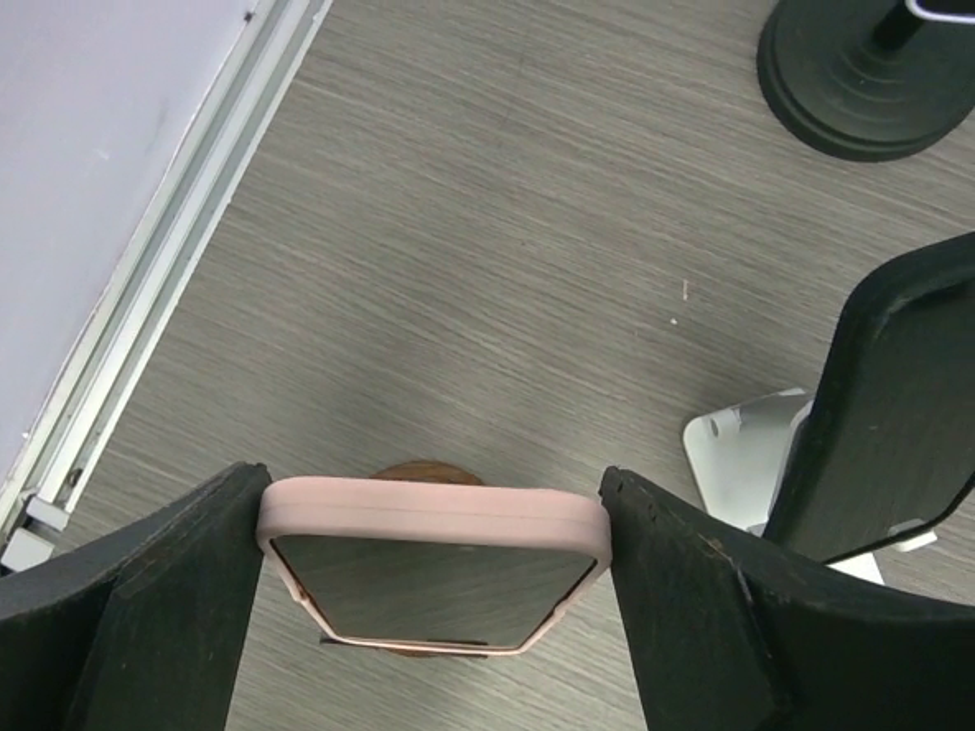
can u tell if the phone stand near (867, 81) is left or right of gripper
right
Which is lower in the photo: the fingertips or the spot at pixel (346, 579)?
the spot at pixel (346, 579)
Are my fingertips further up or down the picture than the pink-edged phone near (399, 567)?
up
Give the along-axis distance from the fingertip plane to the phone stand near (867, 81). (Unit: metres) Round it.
0.24m
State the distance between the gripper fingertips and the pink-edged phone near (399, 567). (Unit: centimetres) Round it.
2cm
